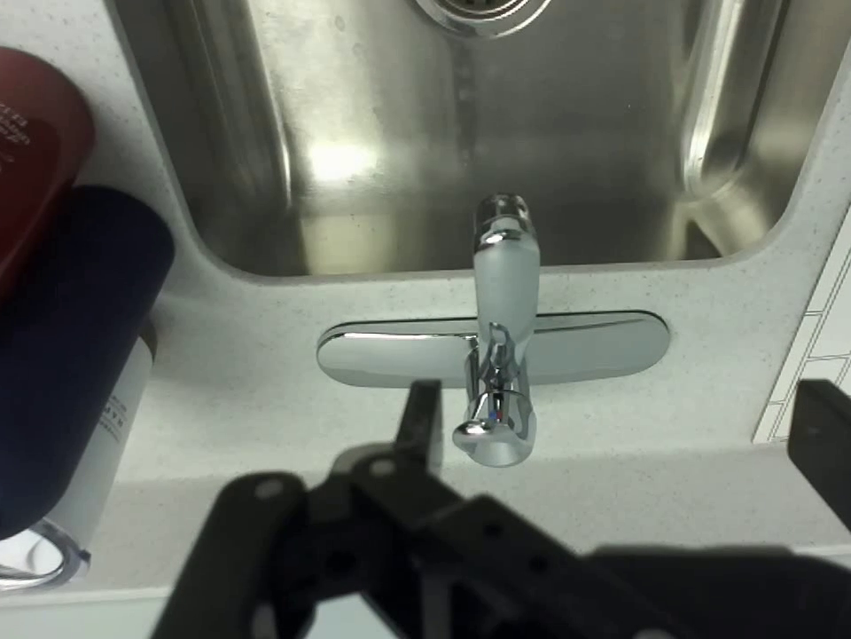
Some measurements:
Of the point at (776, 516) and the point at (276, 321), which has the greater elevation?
point at (776, 516)
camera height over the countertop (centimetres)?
33.9
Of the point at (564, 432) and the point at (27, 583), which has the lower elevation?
point at (564, 432)
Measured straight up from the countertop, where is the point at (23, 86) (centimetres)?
2.9
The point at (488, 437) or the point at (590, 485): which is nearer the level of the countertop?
point at (590, 485)
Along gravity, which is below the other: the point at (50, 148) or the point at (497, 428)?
point at (50, 148)
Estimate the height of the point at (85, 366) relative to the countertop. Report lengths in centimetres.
11.6
